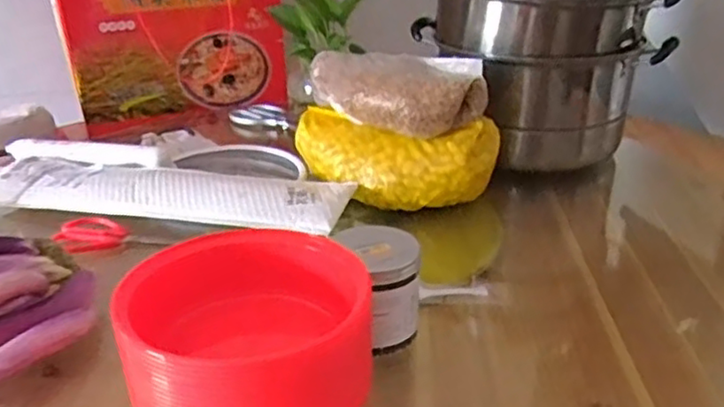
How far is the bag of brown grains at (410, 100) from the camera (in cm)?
82.8
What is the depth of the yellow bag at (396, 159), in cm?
85.1
